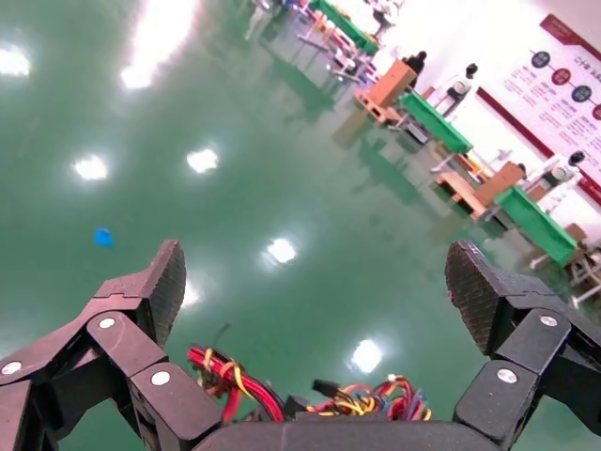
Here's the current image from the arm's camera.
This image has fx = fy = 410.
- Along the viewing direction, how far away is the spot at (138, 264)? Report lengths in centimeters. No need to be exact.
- Approximately 159 centimeters.
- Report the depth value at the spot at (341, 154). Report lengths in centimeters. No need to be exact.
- Approximately 387 centimeters.
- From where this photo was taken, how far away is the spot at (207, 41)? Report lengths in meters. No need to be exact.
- Approximately 3.77 meters.
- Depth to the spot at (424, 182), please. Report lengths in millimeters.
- Approximately 4958 millimeters.
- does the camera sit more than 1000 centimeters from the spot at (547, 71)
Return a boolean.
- False
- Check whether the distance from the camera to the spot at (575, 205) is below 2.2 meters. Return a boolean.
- False
